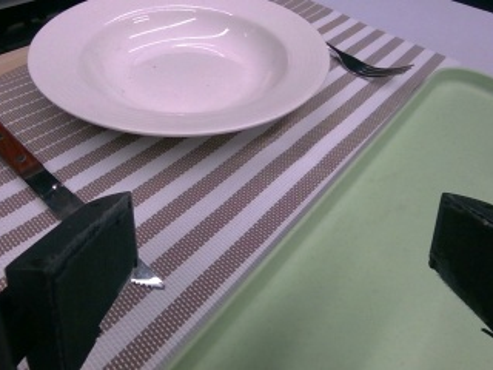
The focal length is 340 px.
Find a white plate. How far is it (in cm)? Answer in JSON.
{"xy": [154, 67], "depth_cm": 26.8}
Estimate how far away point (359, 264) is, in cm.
17.4
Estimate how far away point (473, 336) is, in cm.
15.4
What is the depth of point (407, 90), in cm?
28.9
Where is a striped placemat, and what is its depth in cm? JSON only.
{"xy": [224, 188], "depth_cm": 20.3}
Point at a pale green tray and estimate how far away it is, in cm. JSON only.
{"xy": [344, 304], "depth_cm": 16.0}
